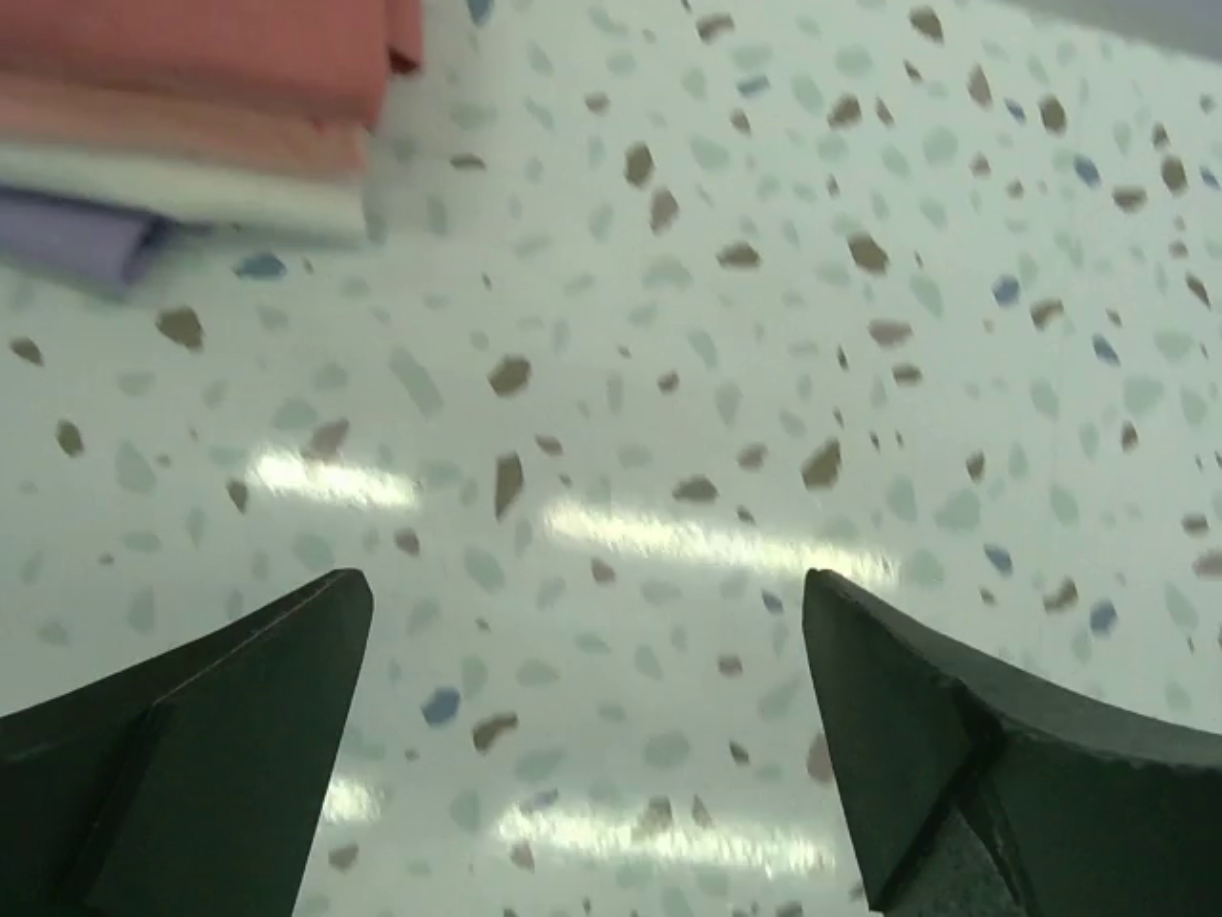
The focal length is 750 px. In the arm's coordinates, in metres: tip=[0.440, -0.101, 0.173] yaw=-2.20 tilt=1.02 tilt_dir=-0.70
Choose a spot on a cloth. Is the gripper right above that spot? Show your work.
Cloth: at (41, 109)
Where the gripper would land: (550, 590)
Error right in the picture: about -0.161 m
Error up in the picture: about 0.144 m
Picture right, in the arm's axes = (cos(yaw), sin(yaw)) = (cos(-2.20), sin(-2.20)) = (-0.589, -0.808)
Picture up, in the arm's axes = (-sin(yaw), cos(yaw)) = (0.808, -0.589)
Move = error right * picture right + error up * picture up = -0.161 * (-0.589, -0.808) + 0.144 * (0.808, -0.589) = (0.211, 0.045) m
Target = tip + move = (0.440, -0.101) + (0.211, 0.045) = (0.651, -0.056) m
Distance to move = sqrt(0.211^2 + 0.045^2) = 0.216 m
Lined up (within 0.02 m)? 0.216 >= 0.02, so no
